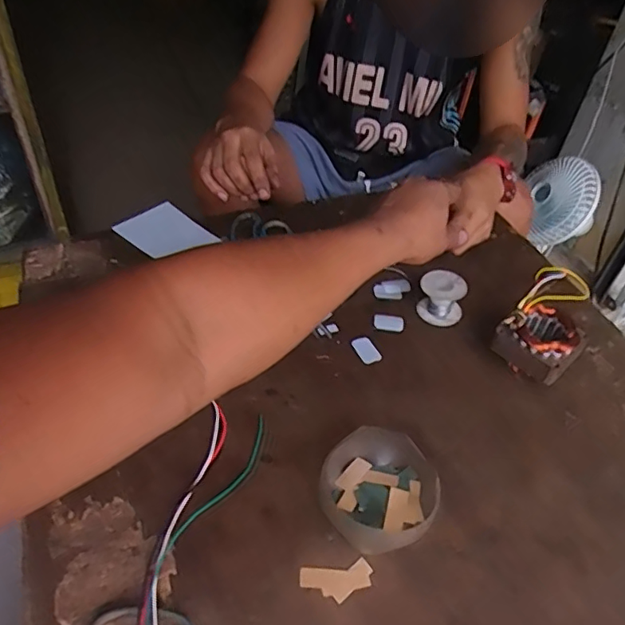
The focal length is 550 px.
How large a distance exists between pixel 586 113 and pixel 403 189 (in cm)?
118.5

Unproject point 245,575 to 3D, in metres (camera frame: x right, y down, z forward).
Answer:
(-0.051, 0.197, 0.411)

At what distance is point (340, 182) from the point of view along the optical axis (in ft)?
3.478

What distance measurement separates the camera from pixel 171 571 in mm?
414

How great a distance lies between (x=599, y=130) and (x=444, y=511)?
4.298 ft

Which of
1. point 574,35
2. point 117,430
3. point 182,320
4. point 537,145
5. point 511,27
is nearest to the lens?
point 117,430

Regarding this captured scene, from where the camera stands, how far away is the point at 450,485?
468 mm

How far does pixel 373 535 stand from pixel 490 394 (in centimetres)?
21.8

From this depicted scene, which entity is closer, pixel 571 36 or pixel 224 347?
pixel 224 347

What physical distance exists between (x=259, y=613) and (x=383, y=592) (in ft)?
0.309

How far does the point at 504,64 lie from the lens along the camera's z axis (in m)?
0.857

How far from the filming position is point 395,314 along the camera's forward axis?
0.634 m

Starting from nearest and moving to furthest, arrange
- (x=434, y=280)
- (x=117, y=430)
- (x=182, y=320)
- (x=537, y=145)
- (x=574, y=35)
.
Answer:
(x=117, y=430)
(x=182, y=320)
(x=434, y=280)
(x=574, y=35)
(x=537, y=145)

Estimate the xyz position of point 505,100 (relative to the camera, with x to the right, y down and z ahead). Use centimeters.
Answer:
(31.2, -34.1, 88.0)

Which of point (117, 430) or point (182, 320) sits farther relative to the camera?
point (182, 320)

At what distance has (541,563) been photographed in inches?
17.48

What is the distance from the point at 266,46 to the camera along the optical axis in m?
0.909

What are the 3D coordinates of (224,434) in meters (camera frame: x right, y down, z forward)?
(-0.080, 0.111, 0.498)

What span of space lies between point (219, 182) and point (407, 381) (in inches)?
12.77

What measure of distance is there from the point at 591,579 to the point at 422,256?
30.4 cm

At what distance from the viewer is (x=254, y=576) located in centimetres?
41.1

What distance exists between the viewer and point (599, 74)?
134.7 centimetres

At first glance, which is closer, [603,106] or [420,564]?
[420,564]
